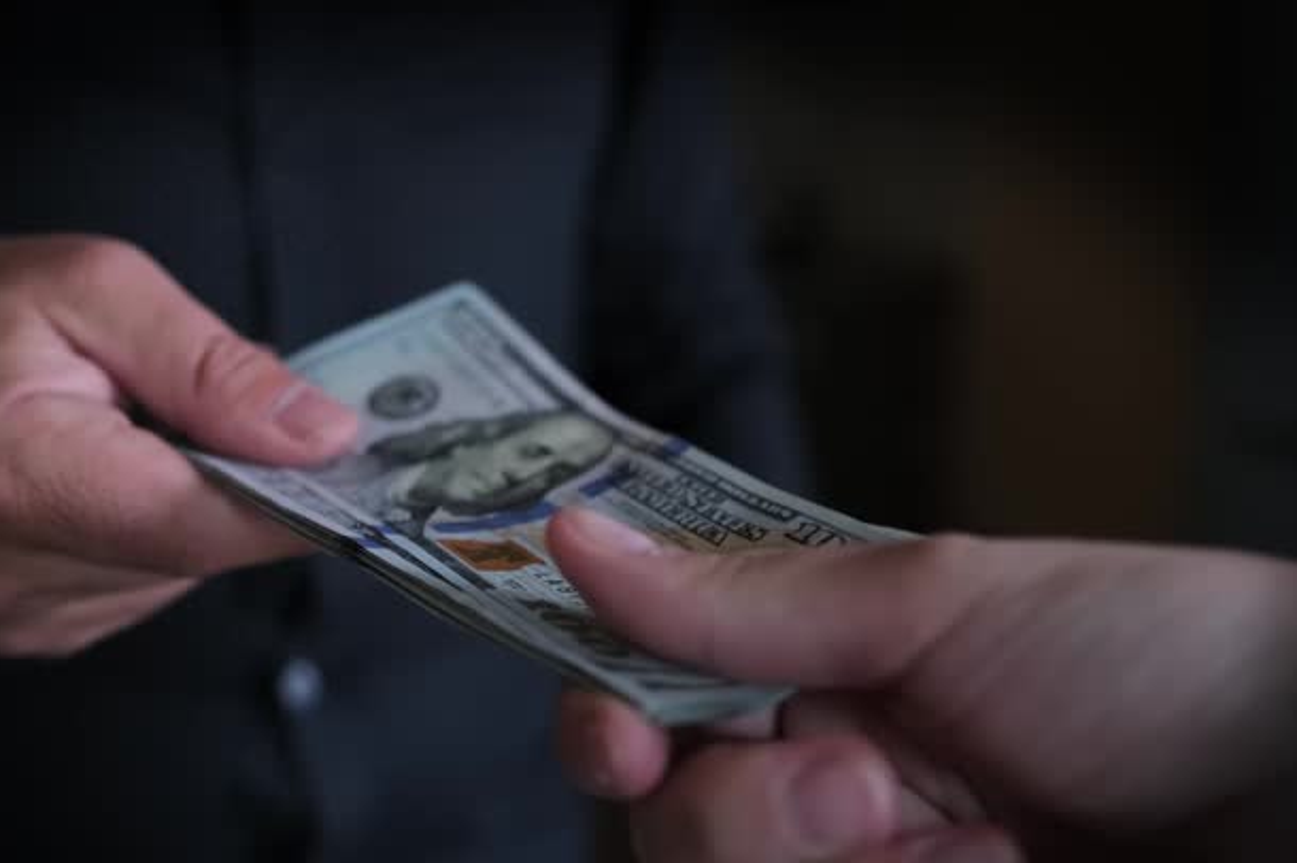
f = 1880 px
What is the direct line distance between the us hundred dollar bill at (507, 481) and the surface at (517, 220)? 11.1cm
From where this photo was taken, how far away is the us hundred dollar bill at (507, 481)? 38.2cm.
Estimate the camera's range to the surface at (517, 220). That's 47.3cm.
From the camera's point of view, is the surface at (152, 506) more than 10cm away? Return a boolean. true
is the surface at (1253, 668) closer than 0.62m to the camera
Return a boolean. true
